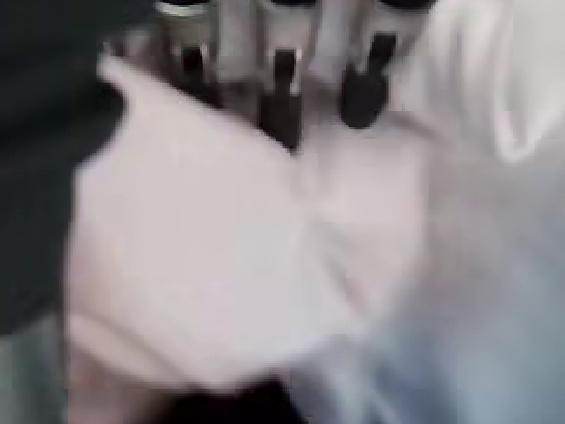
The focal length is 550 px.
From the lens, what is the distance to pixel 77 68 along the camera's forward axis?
0.056 m

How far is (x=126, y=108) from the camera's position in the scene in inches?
2.54

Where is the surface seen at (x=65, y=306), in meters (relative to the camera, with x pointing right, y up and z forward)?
(-0.030, -0.013, 0.073)

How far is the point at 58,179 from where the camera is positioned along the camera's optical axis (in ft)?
0.196

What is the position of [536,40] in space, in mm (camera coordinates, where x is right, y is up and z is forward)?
(52, 35, 127)

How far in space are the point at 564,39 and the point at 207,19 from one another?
0.073 metres

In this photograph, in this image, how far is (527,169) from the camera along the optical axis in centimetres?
14.0

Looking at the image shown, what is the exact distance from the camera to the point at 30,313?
0.212 feet

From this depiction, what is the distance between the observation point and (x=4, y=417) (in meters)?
0.067

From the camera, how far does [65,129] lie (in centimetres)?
5.7

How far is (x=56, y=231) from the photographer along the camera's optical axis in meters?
0.063

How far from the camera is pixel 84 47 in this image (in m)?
0.056

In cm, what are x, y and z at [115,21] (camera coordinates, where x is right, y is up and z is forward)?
(-1.7, 1.9, 5.7)
